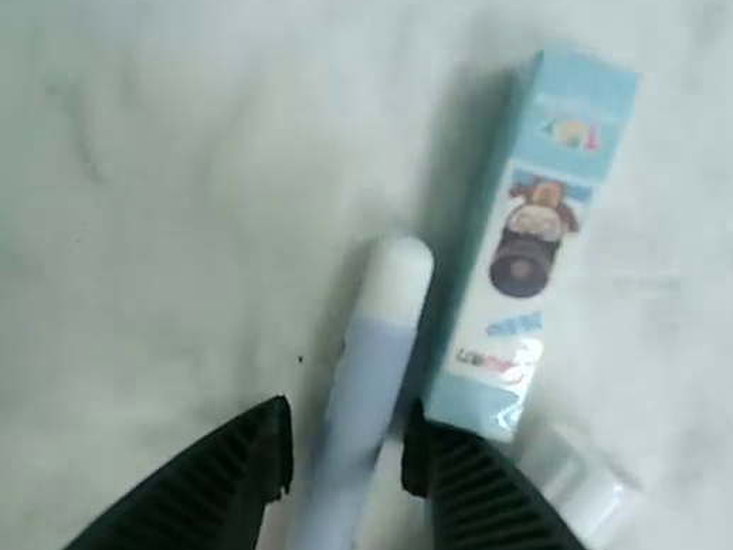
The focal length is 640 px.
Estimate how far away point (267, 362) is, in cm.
12.5
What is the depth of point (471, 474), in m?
0.107
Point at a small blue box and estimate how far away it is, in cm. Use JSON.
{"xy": [570, 101], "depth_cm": 10.1}
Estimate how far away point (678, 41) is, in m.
0.109
